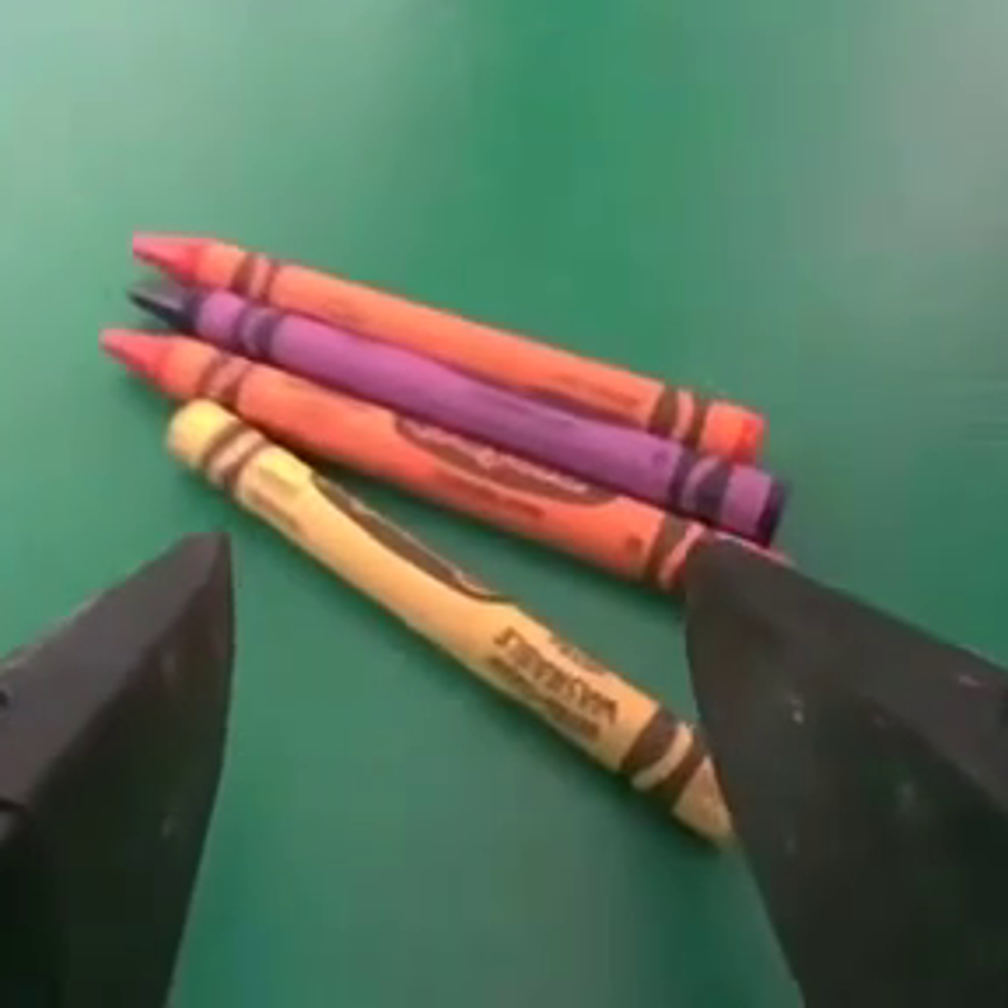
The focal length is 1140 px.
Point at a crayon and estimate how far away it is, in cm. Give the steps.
Location: (610, 393)
Opposite edges: (139, 237), (760, 441)
Span in the image = sqrt((760 - 139)^2 + (441 - 237)^2) = 654 px
True span ≈ 9.0 cm
Distance = focal length * true span / span in the image = 1140 * 9.0 / 654 = 15.7 cm
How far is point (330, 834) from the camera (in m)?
0.12
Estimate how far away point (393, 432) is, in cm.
14.1
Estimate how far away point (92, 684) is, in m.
0.07
